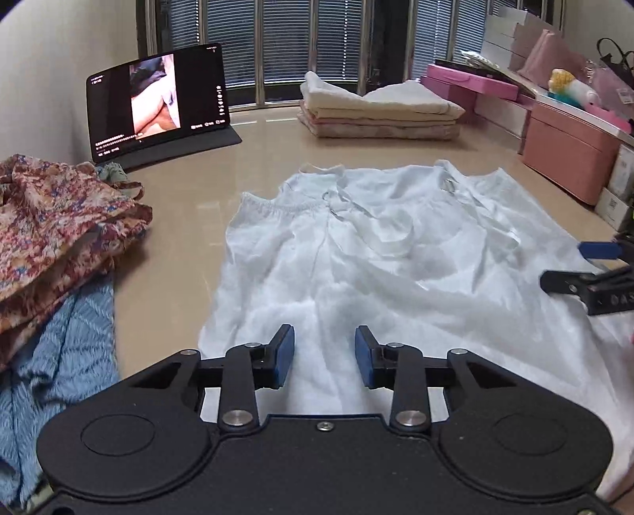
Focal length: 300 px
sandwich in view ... No
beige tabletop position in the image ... [186, 221]
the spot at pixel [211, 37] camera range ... 20.6 in
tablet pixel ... [158, 99]
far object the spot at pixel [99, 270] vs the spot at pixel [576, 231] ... The spot at pixel [576, 231]
